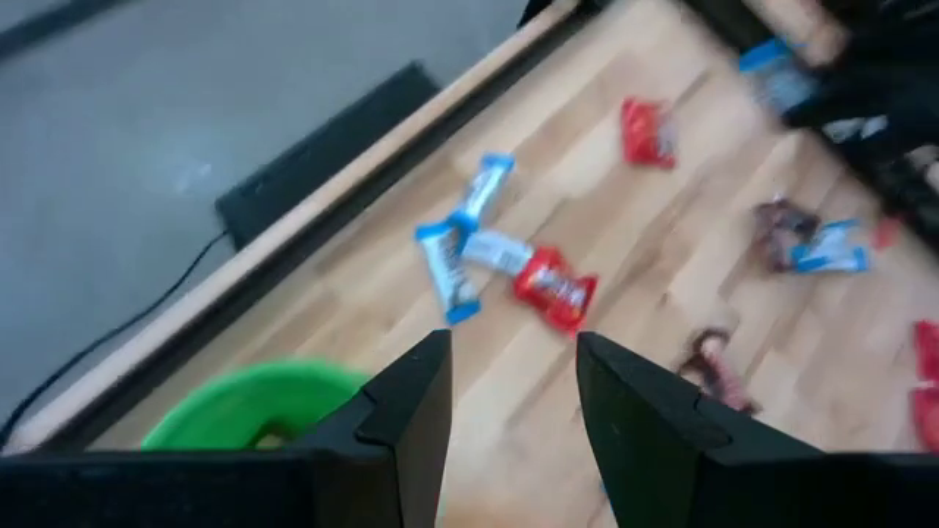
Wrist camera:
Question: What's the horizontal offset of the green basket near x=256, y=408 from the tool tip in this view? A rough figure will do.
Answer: Left: 6 in.

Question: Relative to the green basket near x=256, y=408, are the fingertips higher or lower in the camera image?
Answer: Higher.

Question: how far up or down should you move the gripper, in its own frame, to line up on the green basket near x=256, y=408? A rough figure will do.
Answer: Down: 6 in.

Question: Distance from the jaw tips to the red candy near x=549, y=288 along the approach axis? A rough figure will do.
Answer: 13 in.

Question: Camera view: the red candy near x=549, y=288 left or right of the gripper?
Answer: Right.

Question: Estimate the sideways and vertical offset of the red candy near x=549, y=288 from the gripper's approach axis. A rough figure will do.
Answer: Right: 2 in; down: 5 in.

